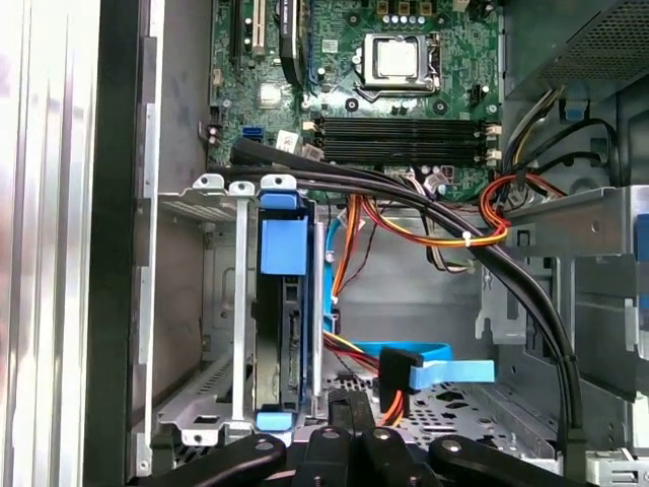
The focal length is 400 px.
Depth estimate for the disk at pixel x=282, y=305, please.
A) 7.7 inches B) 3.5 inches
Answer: A) 7.7 inches
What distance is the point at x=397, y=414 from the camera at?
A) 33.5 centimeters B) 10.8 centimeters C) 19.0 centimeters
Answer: C) 19.0 centimeters
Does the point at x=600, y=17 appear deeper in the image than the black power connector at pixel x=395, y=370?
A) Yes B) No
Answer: A) Yes
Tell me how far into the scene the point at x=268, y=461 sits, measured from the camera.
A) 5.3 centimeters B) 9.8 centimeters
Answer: B) 9.8 centimeters
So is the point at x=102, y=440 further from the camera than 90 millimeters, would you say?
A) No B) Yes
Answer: B) Yes
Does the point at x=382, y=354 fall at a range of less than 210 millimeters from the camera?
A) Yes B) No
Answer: A) Yes
